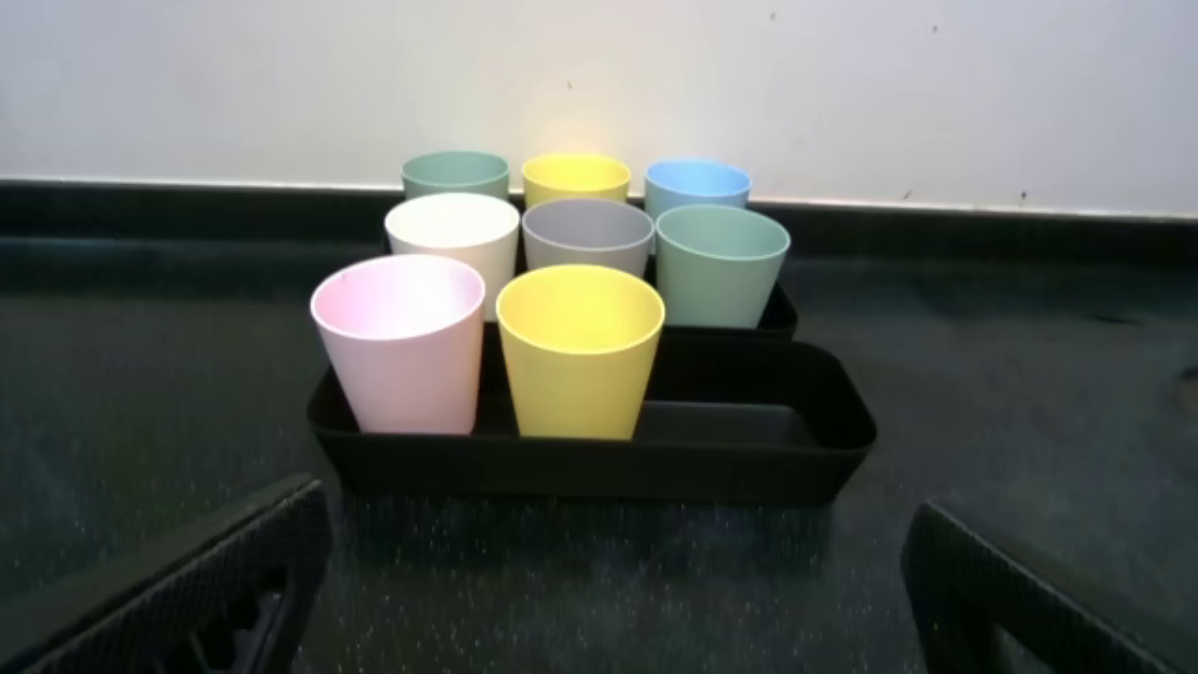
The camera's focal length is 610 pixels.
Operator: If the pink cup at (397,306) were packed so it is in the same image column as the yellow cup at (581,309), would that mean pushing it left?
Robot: no
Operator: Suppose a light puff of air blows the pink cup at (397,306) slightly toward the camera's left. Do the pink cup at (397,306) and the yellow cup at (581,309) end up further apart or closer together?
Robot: further apart
